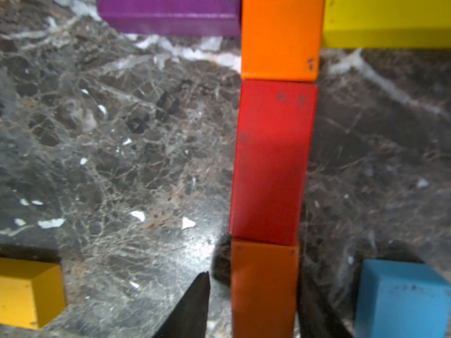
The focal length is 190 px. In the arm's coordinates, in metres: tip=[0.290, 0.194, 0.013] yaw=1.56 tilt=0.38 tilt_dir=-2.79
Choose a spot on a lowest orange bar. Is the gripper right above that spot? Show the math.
Lowest orange bar: at (263, 310)
Going straight down, the gripper lands at: (251, 281)
Error right in the image ~ 0.007 m
Error up in the image ~ -0.004 m
Image right, in the arm's axes = (cos(yaw), sin(yaw)) = (cos(1.56), sin(1.56)) = (0.011, 1.000)
Image up, in the arm's axes = (-sin(yaw), cos(yaw)) = (-1.000, 0.011)
Move = error right * image right + error up * image up = 0.007 * (0.011, 1.000) + (-0.004) * (-1.000, 0.011) = (0.004, 0.007) m
Goal = tip + move = (0.290, 0.194) + (0.004, 0.007) = (0.294, 0.201) m
Length of the move = sqrt(0.004**2 + 0.007**2) = 0.008 m
Lined up (within 0.02 m)? 0.008 < 0.02, so yes
